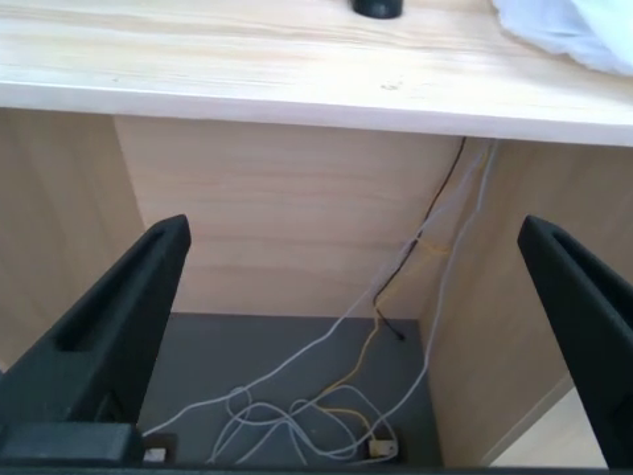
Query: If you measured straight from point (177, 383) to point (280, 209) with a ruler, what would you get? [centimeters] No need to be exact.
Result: 52 cm
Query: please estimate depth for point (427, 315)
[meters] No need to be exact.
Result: 1.17 m
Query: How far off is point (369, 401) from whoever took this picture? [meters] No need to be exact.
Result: 1.09 m
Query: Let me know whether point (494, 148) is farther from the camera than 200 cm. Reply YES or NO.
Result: NO
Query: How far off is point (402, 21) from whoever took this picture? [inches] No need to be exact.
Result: 16 in
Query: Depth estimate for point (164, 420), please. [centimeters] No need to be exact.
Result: 104 cm
